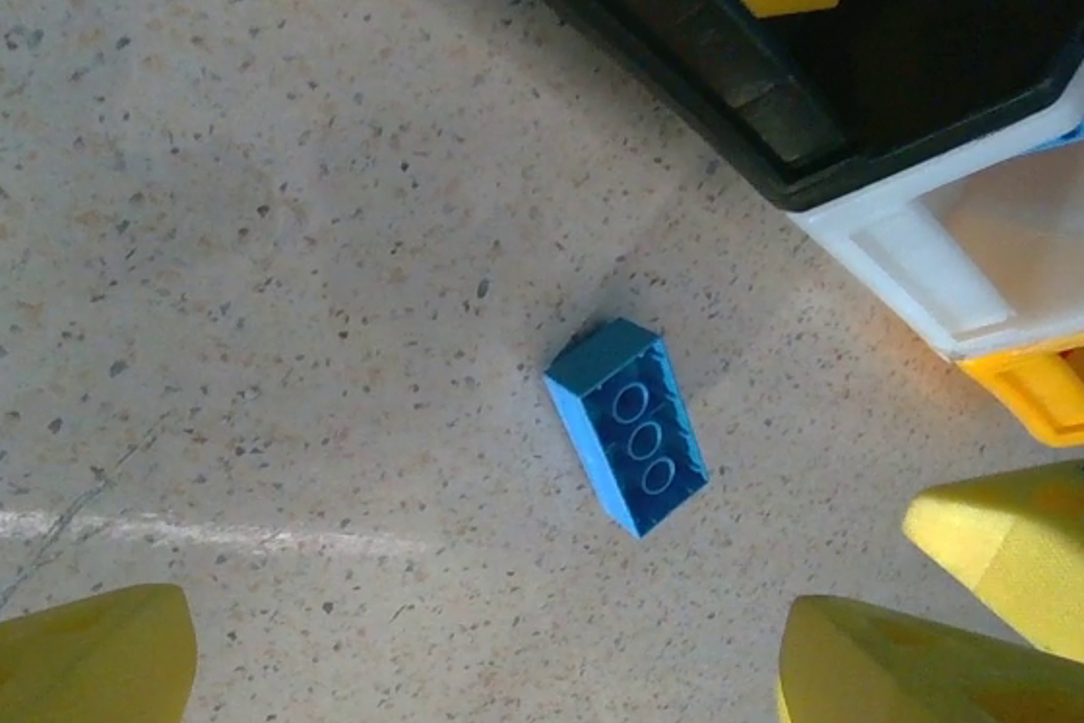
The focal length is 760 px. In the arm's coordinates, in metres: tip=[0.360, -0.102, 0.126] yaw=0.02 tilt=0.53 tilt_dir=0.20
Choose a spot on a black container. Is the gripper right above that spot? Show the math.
Black container: pixel (708, 47)
Spot straight below the gripper: (256, 343)
Gap right in the image ≈ 0.101 m
Gap up in the image ≈ 0.068 m
Image right, in the arm's axes = (cos(yaw), sin(yaw)) = (cos(0.02), sin(0.02)) = (1.000, 0.020)
Image up, in the arm's axes = (-sin(yaw), cos(yaw)) = (-0.020, 1.000)
Move = gap right * image right + gap up * image up = 0.101 * (1.000, 0.020) + 0.068 * (-0.020, 1.000) = (0.100, 0.070) m
Goal = tip + move = (0.360, -0.102) + (0.100, 0.070) = (0.460, -0.032) m
Length of the move = sqrt(0.100^2 + 0.070^2) = 0.122 m
Lined up (within 0.02 m)? 0.122 >= 0.02, so no
